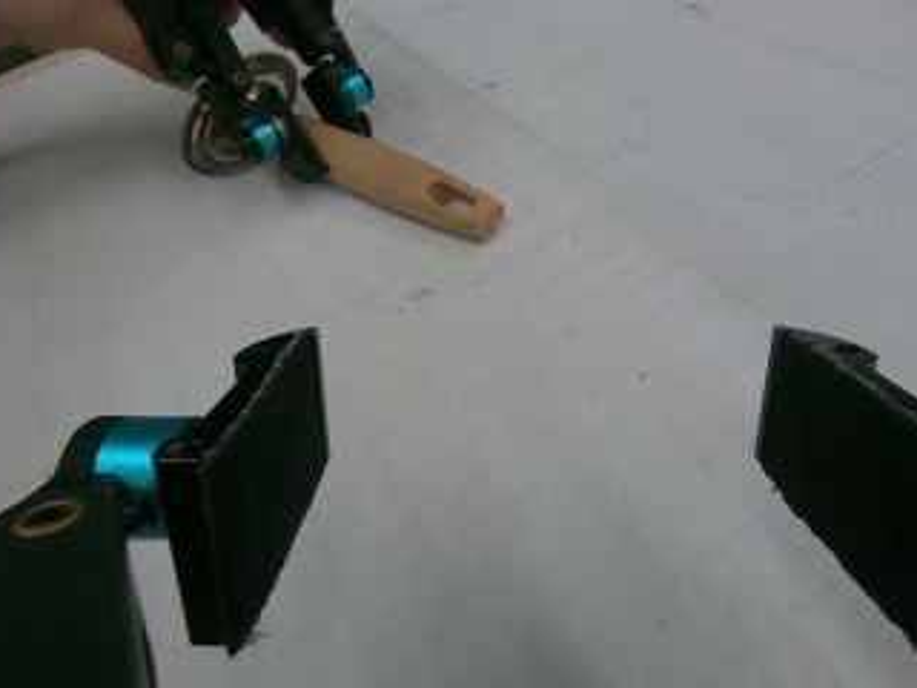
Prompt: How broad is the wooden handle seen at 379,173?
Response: 22 millimetres

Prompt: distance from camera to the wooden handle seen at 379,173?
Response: 252 millimetres

